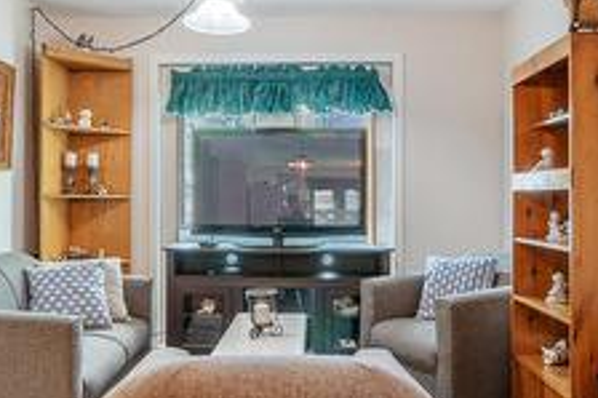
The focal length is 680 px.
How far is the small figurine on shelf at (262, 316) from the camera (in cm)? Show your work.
Endpoints: (260, 288), (266, 336)
Real size ≈ 23.1 cm
Apparent size = √((266 - 260)² + (336 - 288)²) = 48 px
Distance from the camera = focal length · real size / apparent size = 680 · 23.1 / 48 = 327.3 cm
